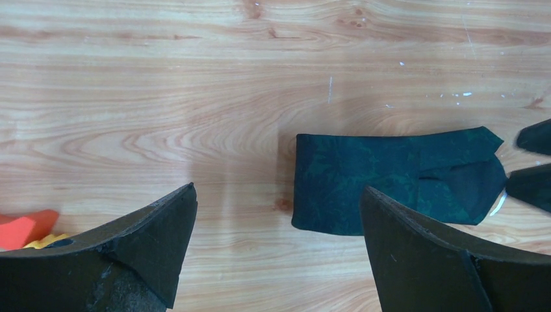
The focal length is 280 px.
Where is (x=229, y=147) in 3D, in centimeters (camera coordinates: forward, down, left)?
(22.5, -0.9, 4.1)

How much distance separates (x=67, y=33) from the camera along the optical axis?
0.207m

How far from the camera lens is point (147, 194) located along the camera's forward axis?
21.7 centimetres

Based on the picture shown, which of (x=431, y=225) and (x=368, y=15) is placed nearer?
(x=431, y=225)

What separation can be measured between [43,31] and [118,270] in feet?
0.725

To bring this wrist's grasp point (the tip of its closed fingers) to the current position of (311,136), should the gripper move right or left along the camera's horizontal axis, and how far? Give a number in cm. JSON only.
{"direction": "right", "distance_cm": 2.3}

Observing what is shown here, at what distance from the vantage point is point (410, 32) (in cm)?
24.8

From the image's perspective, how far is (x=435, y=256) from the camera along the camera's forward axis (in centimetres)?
7.8

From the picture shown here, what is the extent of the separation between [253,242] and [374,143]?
12.3 cm

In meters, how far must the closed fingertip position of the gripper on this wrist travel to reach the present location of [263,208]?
0.085

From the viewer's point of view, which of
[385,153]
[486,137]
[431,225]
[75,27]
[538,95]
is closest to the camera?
[431,225]

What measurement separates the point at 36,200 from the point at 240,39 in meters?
0.196

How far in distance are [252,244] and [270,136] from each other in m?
0.089

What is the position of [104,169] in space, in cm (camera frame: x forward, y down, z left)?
(21.2, 0.9, 13.4)

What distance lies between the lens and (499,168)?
25.1 centimetres

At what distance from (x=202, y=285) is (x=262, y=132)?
0.131 m

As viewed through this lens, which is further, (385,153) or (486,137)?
(486,137)

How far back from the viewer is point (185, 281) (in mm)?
221

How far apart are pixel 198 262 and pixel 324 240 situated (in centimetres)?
10.5

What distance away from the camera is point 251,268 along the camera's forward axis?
0.229 metres

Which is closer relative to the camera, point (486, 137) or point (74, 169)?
point (74, 169)

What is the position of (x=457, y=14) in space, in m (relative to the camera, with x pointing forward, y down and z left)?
(0.255, -0.132, -0.163)

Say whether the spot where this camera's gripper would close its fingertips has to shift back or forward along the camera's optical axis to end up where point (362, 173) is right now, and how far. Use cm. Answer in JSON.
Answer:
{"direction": "forward", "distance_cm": 3.5}

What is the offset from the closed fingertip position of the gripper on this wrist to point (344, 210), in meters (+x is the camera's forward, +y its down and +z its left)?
(0.036, 0.017, -0.044)

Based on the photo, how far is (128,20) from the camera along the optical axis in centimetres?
21.3

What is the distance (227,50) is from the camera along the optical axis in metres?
0.224

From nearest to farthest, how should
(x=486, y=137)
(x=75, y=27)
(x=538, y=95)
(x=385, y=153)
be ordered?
(x=385, y=153) < (x=75, y=27) < (x=486, y=137) < (x=538, y=95)
